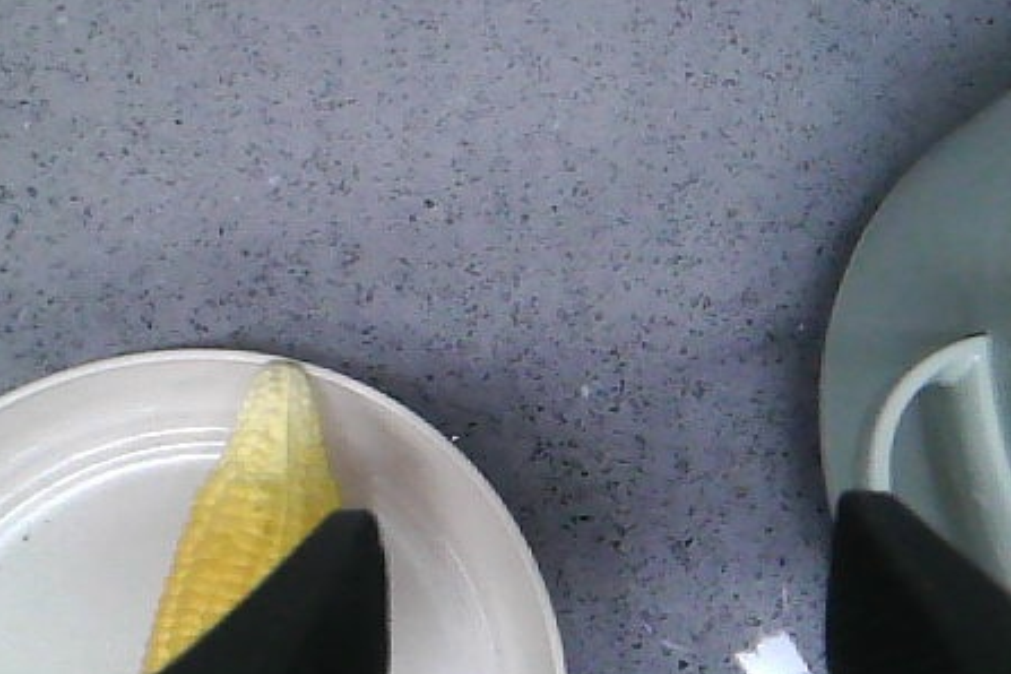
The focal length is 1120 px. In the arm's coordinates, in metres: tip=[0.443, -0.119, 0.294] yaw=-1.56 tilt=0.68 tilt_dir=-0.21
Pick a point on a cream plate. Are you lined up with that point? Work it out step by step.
Cream plate: at (50, 498)
Going straight down, the gripper lands at: (456, 600)
Error right in the picture ≈ -0.112 m
Error up in the picture ≈ 0.026 m
Picture right, in the arm's axes = (cos(yaw), sin(yaw)) = (cos(-1.56), sin(-1.56)) = (0.011, -1.000)
Picture up, in the arm's axes = (-sin(yaw), cos(yaw)) = (1.000, 0.011)
Move = error right × picture right + error up × picture up = -0.112 × (0.011, -1.000) + 0.026 × (1.000, 0.011) = (0.025, 0.112) m
Goal = tip + move = (0.443, -0.119) + (0.025, 0.112) = (0.468, -0.007) m
Distance to move = √(0.025² + 0.112²) = 0.115 m
Lined up (within 0.02 m)? 0.115 ≥ 0.02, so no
